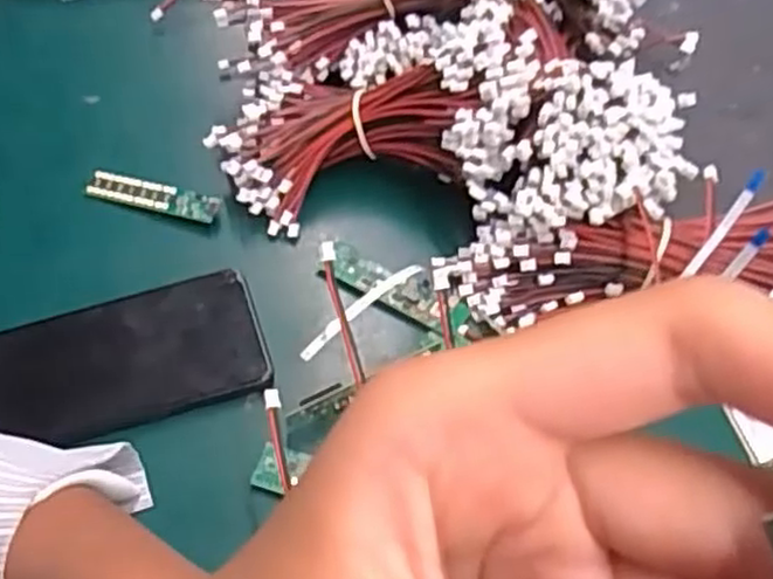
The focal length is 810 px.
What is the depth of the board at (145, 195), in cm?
46.1
